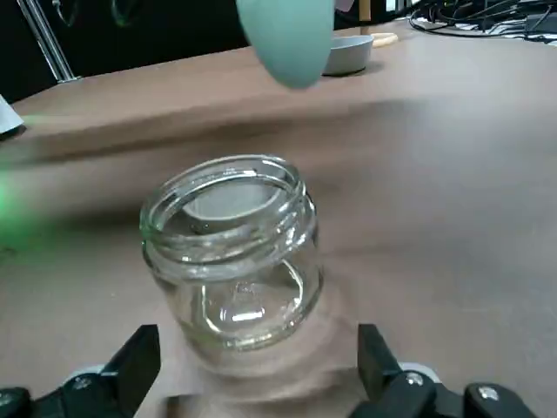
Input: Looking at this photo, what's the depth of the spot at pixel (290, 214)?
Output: ~14.5 centimeters
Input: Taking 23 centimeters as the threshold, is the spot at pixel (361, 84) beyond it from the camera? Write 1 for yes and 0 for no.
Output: 1
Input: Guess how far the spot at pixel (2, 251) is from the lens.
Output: ~27.8 centimeters
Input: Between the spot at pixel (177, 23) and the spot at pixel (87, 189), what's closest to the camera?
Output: The spot at pixel (87, 189)
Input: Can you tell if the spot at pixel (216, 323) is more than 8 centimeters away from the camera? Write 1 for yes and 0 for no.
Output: 1
